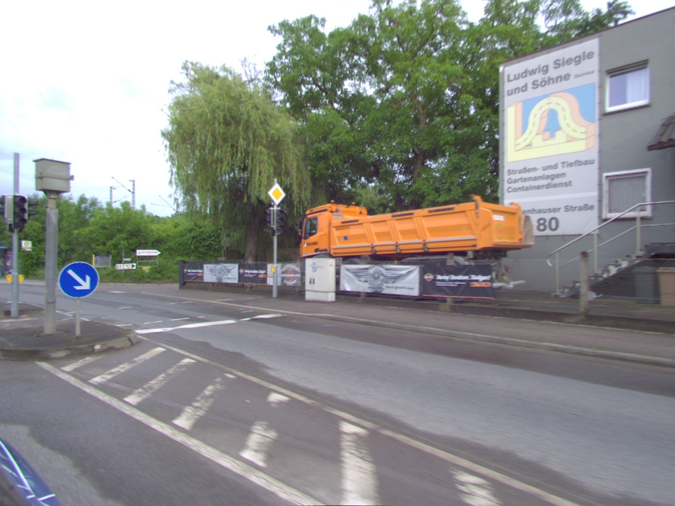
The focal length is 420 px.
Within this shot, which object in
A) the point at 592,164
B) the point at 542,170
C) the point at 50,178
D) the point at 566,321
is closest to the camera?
the point at 50,178

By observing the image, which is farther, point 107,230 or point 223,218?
point 107,230

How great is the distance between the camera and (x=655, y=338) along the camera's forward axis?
722 cm

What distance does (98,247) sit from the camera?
3779cm

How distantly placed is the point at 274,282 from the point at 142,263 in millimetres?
26699

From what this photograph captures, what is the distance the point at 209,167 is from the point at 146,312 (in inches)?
370

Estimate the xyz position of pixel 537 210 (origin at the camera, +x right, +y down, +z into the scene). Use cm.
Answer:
(680, -141, 1418)

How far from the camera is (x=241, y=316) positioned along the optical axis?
39.0 feet

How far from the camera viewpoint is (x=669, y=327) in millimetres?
7510

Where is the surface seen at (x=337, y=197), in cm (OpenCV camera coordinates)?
(1, -371, 2929)

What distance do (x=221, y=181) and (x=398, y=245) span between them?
12.5 m

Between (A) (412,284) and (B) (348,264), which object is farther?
(B) (348,264)

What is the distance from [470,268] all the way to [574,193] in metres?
5.75

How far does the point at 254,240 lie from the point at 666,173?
21.4 m

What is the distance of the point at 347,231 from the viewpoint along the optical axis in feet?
48.6

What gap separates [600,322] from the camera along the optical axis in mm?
8319

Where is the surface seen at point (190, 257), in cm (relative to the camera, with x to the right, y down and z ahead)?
(-1414, 42, 4081)

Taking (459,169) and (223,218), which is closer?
(459,169)

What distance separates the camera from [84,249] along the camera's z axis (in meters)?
36.9

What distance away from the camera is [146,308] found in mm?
14330

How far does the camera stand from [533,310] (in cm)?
935

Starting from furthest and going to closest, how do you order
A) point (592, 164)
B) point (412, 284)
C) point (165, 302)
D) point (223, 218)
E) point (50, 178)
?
point (223, 218) > point (165, 302) > point (592, 164) > point (412, 284) > point (50, 178)

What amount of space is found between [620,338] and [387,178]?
15.4 meters
